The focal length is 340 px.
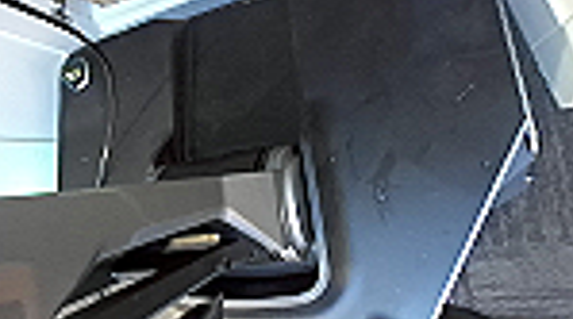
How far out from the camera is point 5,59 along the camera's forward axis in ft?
1.803

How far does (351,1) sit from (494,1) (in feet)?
0.501

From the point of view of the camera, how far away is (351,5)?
1.362ft

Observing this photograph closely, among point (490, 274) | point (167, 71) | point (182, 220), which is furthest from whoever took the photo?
point (490, 274)

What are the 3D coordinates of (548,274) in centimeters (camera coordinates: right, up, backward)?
(43.5, -19.2, -57.7)

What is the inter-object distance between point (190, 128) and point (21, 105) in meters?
0.335

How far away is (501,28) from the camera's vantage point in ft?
1.192

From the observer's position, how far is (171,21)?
0.500m

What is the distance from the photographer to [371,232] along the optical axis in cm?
37.5

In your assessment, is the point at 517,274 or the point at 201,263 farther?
the point at 517,274

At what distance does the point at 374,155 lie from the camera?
1.261 ft

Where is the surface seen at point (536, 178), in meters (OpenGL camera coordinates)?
(0.421, -0.032, -0.582)

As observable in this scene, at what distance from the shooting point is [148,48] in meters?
0.500

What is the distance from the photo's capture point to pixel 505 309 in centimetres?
59.0

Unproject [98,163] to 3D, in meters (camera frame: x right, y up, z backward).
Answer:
(-0.288, -0.006, -0.499)

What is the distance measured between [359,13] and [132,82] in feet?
1.117

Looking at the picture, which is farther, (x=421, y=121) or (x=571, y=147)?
(x=571, y=147)

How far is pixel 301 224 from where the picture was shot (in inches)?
13.15

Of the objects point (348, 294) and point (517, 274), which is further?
point (517, 274)

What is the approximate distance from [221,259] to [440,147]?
0.260 metres

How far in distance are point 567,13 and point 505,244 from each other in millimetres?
369

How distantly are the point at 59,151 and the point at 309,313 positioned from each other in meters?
0.458

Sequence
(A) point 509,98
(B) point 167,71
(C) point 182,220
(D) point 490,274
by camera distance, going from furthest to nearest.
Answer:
(D) point 490,274 > (B) point 167,71 > (A) point 509,98 > (C) point 182,220
